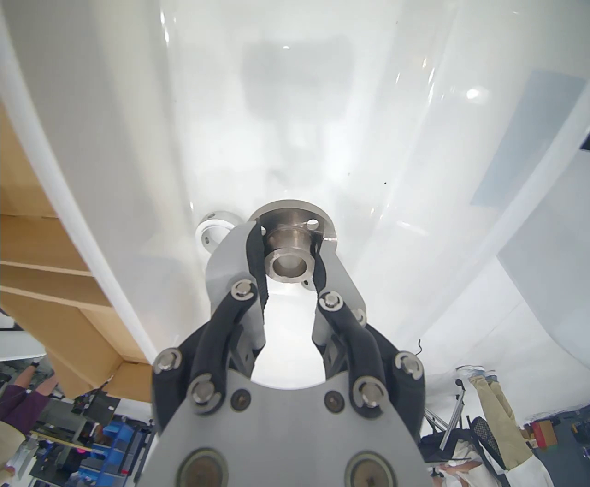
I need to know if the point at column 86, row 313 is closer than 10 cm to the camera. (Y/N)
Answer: N
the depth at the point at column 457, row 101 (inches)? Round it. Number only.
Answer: 5
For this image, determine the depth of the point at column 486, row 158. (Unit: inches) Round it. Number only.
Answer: 6
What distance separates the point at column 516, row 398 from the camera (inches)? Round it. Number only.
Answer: 85
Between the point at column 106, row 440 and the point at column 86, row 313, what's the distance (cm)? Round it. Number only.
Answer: 560
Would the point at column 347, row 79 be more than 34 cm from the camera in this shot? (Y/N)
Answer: N
